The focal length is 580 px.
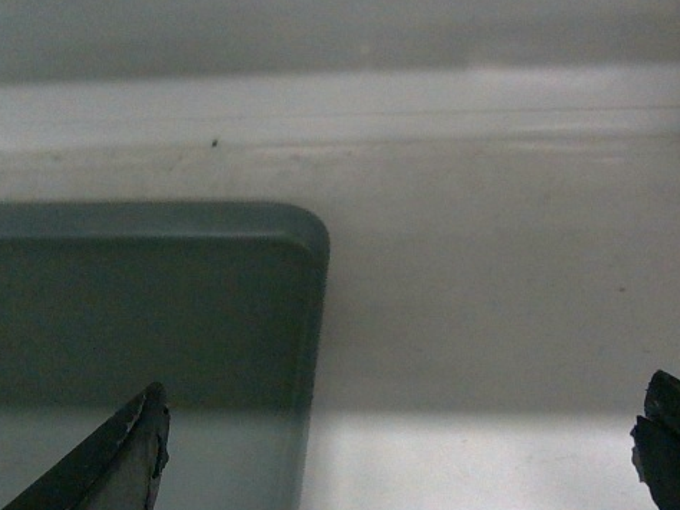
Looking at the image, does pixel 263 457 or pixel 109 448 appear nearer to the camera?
pixel 109 448

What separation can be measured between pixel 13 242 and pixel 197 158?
12.3 cm

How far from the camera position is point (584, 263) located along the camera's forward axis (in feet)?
0.957

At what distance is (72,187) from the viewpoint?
375mm

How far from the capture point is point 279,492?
0.202m

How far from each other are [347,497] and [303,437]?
1.08 inches

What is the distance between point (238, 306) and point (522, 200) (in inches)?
6.89

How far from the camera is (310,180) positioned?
1.182 ft

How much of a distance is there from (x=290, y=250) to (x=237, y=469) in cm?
12.4

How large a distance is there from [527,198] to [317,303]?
146 mm

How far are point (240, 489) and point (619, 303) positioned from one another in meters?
0.191

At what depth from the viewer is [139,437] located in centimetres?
8.5

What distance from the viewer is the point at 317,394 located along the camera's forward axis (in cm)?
24.0

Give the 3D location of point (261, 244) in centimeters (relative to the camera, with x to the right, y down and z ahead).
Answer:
(-4.2, -0.6, 30.8)

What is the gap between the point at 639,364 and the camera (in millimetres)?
242

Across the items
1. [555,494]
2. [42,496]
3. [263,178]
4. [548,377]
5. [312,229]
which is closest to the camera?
[42,496]

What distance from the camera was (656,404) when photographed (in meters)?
0.092

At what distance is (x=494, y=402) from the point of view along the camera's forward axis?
232 mm

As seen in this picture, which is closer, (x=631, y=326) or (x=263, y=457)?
(x=263, y=457)

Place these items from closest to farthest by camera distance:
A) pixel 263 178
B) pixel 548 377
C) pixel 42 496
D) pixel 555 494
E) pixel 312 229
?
pixel 42 496 → pixel 555 494 → pixel 548 377 → pixel 312 229 → pixel 263 178

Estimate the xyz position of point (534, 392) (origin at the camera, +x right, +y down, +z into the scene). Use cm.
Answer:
(8.0, 5.7, 23.5)

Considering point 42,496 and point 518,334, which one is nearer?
point 42,496

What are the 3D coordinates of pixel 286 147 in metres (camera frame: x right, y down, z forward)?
(-0.037, -0.074, 0.392)
